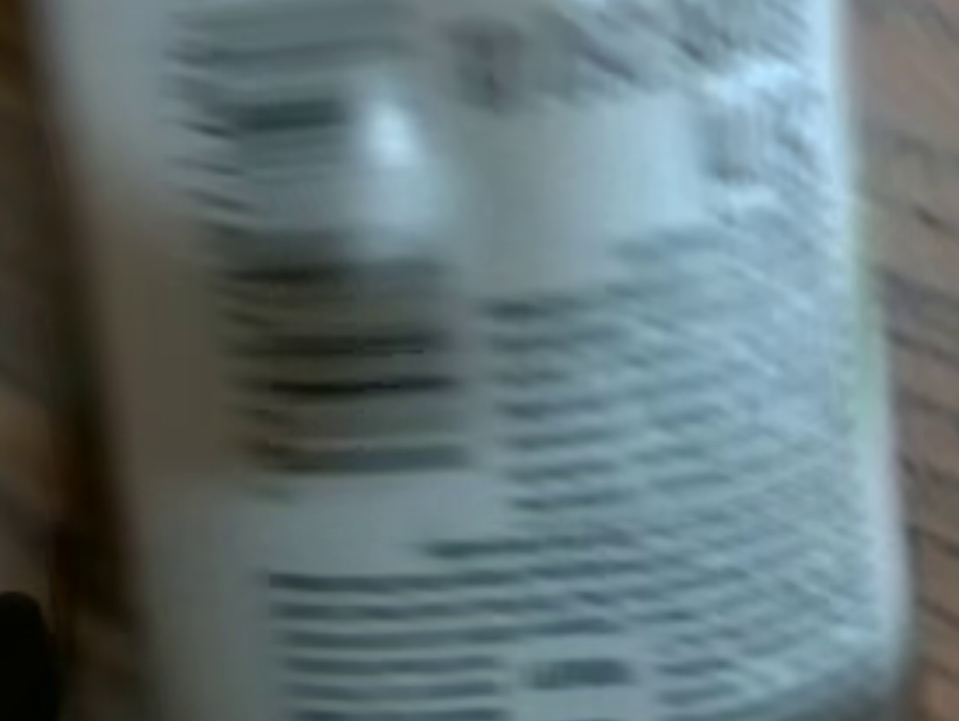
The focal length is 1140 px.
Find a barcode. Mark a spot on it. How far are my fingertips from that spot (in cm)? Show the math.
Where the fingertips would meet: at (486, 661), depth ≈ 9.5 cm
Barcode: at (334, 292), depth ≈ 6.3 cm
Forward = object depth − fingertip depth = 6.3 − 9.5 = -3.2 cm
Right of the fingertips ≈ -0.8 cm
Down from the fingertips ≈ -3.2 cm
Total distance = √(forward² + right² + down²) = √((-3.2)² + (-0.8)² + (-3.2)²) = 4.6 cm
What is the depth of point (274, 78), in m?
0.061
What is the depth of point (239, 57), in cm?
6.1
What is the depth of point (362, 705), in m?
0.067
